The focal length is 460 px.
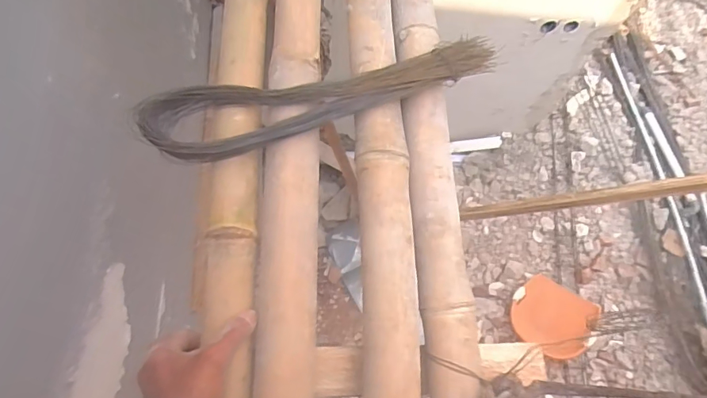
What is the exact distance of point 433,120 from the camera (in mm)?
558

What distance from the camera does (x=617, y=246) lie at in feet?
7.627

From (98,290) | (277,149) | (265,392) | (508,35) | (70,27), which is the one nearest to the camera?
(265,392)

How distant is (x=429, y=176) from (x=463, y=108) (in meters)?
1.711

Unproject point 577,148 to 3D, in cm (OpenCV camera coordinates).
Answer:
(114.4, -25.7, 233.4)

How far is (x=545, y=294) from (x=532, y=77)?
3.299 feet

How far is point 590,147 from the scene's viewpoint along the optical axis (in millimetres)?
2308

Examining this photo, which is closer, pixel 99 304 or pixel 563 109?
pixel 99 304

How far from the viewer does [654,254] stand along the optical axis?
2.232 meters

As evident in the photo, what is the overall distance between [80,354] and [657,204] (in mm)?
2441

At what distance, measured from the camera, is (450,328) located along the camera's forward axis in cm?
48.6

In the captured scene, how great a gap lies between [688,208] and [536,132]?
2.685ft

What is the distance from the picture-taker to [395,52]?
1.967 feet

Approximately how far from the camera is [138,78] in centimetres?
102.8

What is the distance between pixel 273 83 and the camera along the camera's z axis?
0.552 metres

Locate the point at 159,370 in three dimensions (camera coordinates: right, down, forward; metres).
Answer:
(-0.180, 0.159, 0.424)

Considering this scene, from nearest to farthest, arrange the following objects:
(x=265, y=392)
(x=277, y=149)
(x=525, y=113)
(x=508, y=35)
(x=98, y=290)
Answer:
(x=265, y=392) → (x=277, y=149) → (x=98, y=290) → (x=508, y=35) → (x=525, y=113)

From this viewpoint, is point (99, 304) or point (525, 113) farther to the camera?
point (525, 113)

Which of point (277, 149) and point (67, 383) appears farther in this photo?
point (67, 383)

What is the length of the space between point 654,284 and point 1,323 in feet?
8.335

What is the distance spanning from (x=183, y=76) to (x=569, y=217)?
194.4 centimetres

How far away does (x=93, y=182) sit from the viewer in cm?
81.7

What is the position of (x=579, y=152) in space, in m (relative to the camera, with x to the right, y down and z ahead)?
(1.147, -0.235, 2.314)
